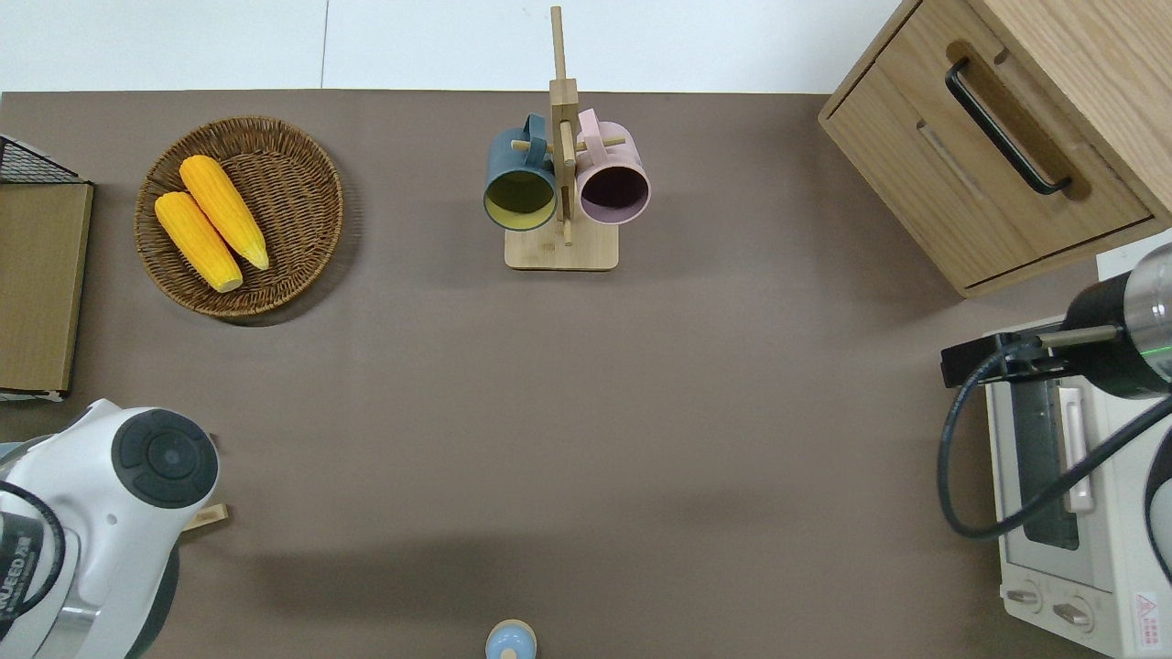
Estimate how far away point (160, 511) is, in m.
0.40
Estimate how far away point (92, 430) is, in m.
0.40
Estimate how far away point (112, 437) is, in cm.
39.1
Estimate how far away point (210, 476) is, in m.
0.43
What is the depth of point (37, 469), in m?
0.41
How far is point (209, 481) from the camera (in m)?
0.43
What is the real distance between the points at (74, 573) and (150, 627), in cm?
5.9
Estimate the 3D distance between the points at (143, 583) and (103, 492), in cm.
6.3
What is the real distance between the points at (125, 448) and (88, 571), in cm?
7.3
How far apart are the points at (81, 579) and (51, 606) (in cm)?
1.8
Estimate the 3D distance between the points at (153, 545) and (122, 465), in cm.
5.5
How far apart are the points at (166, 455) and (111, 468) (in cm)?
3.0
